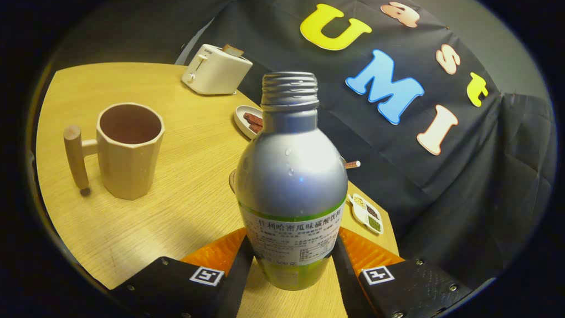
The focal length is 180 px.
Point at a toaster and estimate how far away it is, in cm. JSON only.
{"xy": [215, 70], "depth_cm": 49.8}
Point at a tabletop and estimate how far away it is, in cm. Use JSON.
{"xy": [157, 215], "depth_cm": 18.1}
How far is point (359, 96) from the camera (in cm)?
72.9
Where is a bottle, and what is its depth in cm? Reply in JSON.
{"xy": [290, 182], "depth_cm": 7.8}
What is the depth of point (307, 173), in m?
0.079
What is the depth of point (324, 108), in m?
0.779
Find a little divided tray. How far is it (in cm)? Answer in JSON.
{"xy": [366, 210], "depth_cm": 50.6}
